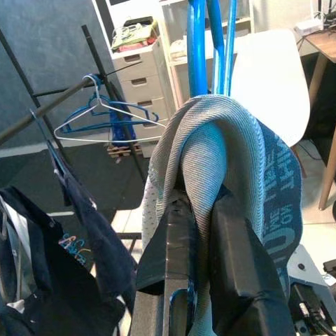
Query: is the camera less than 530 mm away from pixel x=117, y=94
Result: No
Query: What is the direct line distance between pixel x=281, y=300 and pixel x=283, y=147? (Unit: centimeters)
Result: ~6.4 cm
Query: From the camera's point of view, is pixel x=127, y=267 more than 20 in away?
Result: Yes
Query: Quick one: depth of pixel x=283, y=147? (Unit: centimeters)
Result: ~11.0 cm
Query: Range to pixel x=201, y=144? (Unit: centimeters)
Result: ~8.9 cm
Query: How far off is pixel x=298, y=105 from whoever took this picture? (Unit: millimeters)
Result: ~1102 mm
